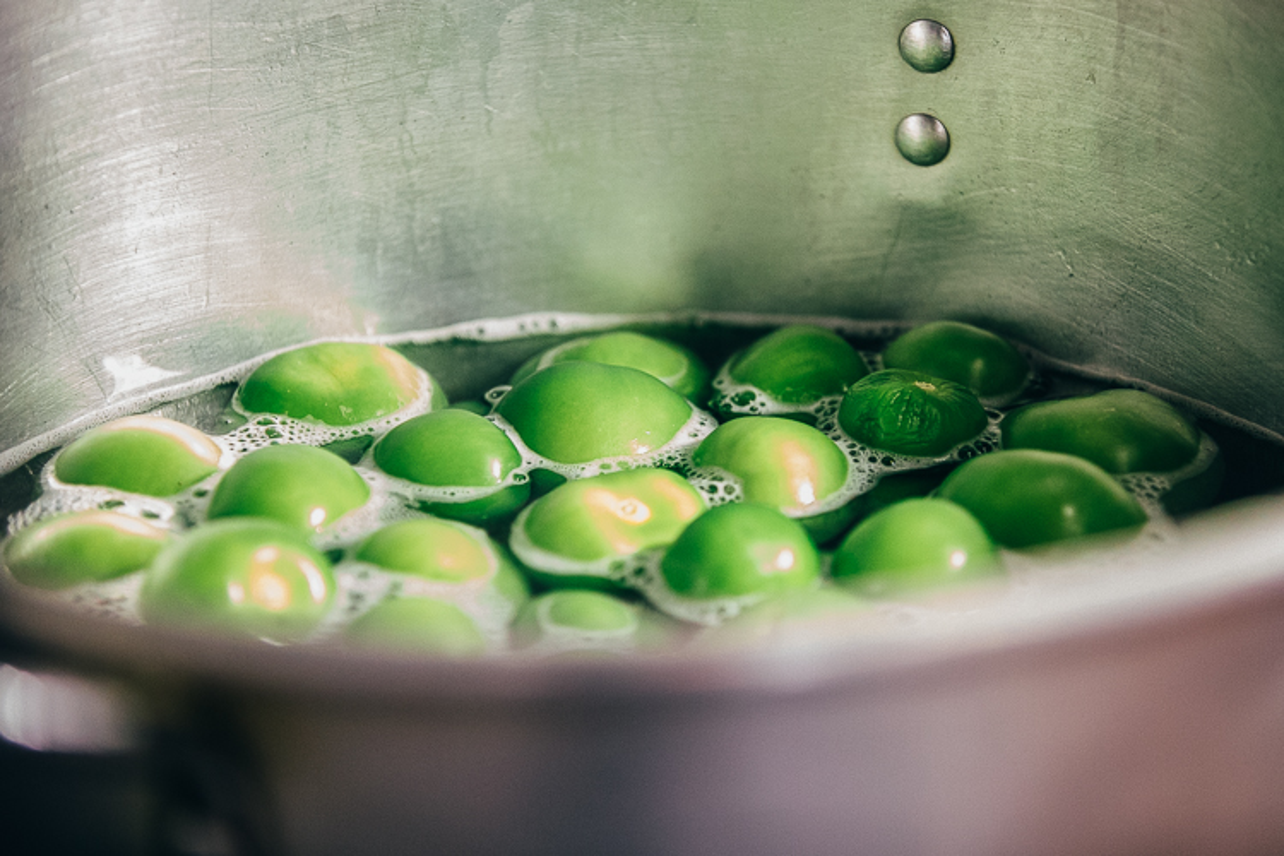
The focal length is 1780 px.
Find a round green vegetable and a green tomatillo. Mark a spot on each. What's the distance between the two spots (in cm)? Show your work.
Round green vegetable: at (1041, 497), depth ~ 42.5 cm
Green tomatillo: at (336, 384), depth ~ 51.9 cm
Difference across the image ~ 18.7 cm
Depth difference = 51.9 - 42.5 = 9.4 cm
Total distance = sqrt(difference across the image**2 + depth difference**2) = sqrt(18.7**2 + 9.4**2) = 20.9 cm
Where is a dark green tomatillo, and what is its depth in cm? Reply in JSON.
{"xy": [911, 413], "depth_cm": 49.9}
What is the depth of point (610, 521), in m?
0.440
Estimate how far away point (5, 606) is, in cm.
31.8
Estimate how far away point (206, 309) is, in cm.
54.4
